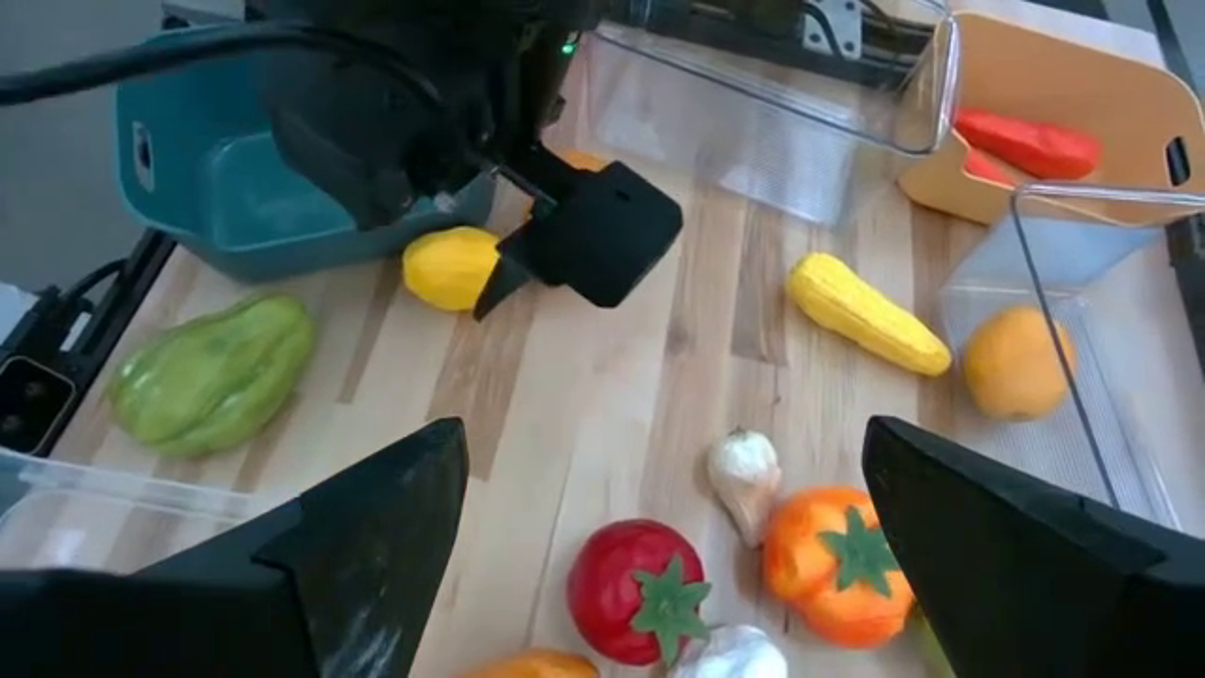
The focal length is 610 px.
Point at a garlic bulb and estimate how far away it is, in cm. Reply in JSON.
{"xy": [742, 460], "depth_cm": 33.9}
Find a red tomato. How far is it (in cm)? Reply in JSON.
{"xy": [629, 577], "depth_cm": 28.0}
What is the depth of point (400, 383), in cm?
37.0
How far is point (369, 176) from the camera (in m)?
0.174
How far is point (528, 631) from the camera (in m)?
0.322
